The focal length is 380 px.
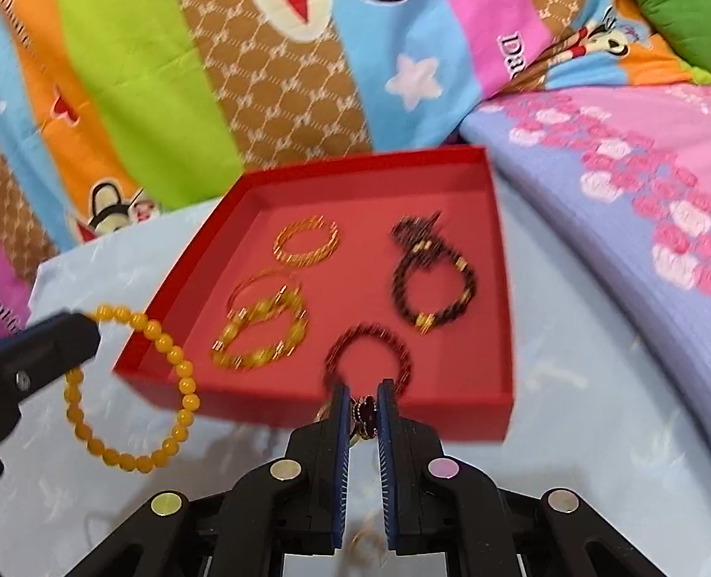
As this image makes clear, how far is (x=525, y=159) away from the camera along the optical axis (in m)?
0.298

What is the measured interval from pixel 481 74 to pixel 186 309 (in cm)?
38.4

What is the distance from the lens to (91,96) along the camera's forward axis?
326 millimetres

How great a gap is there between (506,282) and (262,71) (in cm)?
31.4

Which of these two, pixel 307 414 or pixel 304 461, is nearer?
pixel 304 461

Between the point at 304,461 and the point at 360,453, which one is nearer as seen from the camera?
the point at 304,461

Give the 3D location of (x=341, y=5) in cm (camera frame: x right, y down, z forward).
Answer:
(-1.6, -28.2, 31.1)

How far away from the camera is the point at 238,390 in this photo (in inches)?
7.29

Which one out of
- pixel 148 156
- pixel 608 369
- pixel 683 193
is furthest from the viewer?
pixel 148 156

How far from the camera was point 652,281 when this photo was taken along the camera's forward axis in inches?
7.14

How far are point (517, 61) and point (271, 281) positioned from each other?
0.368 metres

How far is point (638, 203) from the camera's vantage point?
0.226m

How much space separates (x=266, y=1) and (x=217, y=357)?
0.338 metres

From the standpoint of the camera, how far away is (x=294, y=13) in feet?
1.021

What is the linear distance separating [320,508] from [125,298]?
0.389 m

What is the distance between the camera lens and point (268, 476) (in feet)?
0.245

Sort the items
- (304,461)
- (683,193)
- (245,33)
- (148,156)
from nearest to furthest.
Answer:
(304,461) < (683,193) < (245,33) < (148,156)

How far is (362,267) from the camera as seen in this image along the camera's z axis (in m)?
0.306

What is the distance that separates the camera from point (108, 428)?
0.820ft

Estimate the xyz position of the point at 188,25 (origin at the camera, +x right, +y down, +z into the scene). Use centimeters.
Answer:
(-17.6, -27.6, 30.8)

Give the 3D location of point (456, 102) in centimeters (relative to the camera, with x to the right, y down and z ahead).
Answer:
(10.9, -20.4, 37.9)

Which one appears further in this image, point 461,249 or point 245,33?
point 245,33

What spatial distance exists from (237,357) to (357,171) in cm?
20.3
